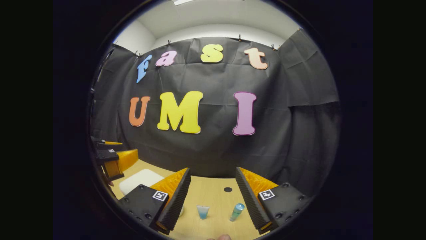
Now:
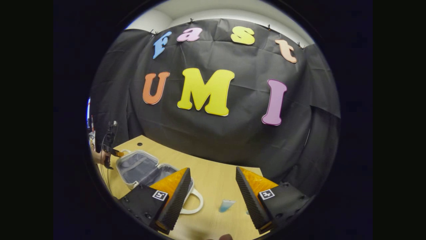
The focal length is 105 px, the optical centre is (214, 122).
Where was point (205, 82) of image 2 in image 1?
[178, 105]
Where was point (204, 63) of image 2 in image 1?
[177, 86]
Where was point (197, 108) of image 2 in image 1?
[174, 129]
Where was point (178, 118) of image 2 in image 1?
[159, 138]
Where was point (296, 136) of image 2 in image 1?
[275, 142]
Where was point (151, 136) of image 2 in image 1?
[139, 156]
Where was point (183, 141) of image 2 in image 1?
[166, 158]
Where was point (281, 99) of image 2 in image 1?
[251, 108]
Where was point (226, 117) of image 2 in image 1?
[199, 134]
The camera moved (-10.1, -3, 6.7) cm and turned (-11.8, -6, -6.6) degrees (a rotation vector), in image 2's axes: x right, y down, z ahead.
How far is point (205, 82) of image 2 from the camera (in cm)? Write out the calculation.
Match in image 1: (178, 105)
Lens distortion: too large to triangulate
Depth by eye ≈ 66.9 cm
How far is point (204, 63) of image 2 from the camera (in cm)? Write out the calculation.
Match in image 1: (177, 86)
Lens distortion: too large to triangulate
Depth by eye ≈ 63.5 cm
